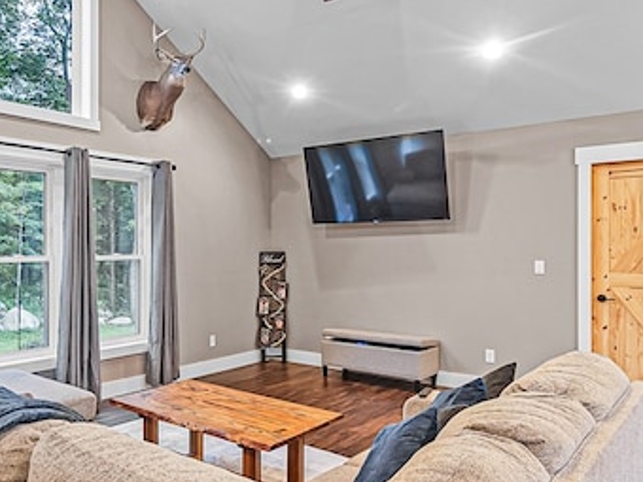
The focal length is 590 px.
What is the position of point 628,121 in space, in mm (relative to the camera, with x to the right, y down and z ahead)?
(2269, -899, 4952)

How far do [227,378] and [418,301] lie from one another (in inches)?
76.9

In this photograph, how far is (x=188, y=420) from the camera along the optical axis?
112 inches

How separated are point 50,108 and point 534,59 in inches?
146

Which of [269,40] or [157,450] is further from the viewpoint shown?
[269,40]

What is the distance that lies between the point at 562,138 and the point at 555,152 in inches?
4.5

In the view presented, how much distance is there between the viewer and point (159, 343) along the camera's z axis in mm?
5000

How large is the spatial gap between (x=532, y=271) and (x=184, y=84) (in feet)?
11.0

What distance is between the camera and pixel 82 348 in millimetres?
4238

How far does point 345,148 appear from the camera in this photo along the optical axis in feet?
19.3

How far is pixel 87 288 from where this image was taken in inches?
168

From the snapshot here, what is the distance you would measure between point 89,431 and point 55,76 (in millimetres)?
4074

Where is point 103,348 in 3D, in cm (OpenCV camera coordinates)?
(-182, 90, 468)

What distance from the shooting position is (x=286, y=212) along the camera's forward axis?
6.57m

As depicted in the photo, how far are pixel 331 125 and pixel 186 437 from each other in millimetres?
3370

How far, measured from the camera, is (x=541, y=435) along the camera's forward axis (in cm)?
143

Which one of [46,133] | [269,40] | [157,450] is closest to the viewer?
[157,450]

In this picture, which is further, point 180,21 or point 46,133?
point 180,21

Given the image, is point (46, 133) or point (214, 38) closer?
point (46, 133)

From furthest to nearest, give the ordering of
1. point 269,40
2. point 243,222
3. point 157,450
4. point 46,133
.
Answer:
point 243,222
point 269,40
point 46,133
point 157,450

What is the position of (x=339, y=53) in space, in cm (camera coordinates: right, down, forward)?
(12, -156, 505)

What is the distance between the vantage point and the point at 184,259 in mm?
5452

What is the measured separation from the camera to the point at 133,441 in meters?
1.16
